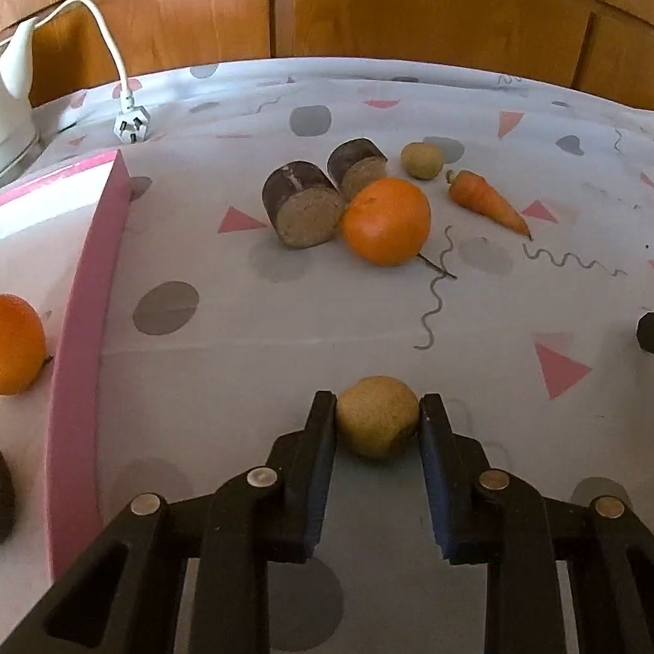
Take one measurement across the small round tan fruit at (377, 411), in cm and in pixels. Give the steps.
Actual size ≈ 2.5 cm
Edge pixels: (377, 376), (377, 461)
Size in the image = 461 − 376 = 85 px
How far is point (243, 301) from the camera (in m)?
0.153
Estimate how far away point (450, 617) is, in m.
0.079
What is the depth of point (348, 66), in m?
0.352
